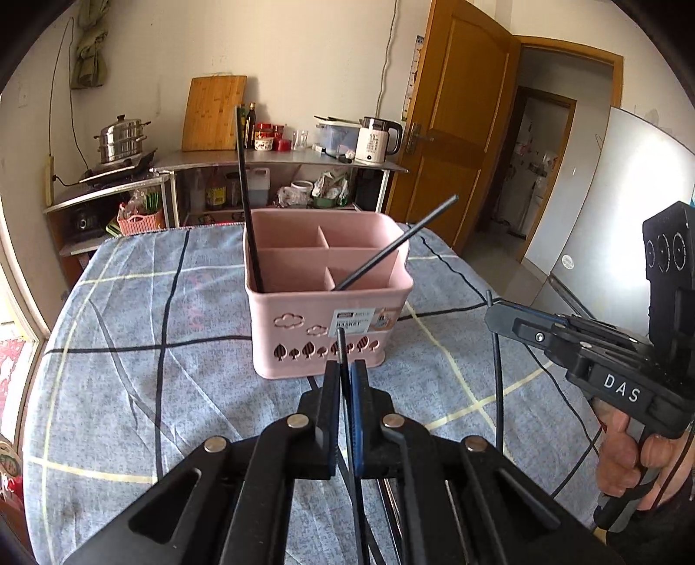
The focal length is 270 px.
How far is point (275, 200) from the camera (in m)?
1.422
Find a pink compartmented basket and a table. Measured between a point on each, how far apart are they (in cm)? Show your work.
Pink compartmented basket: pixel (326, 304), depth ≈ 21.6 cm
Table: pixel (130, 348), depth ≈ 23.6 cm
Difference across the image ≈ 24.0 cm
Depth difference = 23.6 − 21.6 = 2.0 cm
Total distance = √(difference across the image² + depth difference²) = √(24.0² + 2.0²) = 24.1 cm
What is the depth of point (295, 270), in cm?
23.8
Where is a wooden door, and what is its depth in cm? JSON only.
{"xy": [456, 131], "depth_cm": 123.8}
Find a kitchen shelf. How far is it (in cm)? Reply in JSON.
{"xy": [278, 159], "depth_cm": 103.2}
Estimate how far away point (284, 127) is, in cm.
125.8
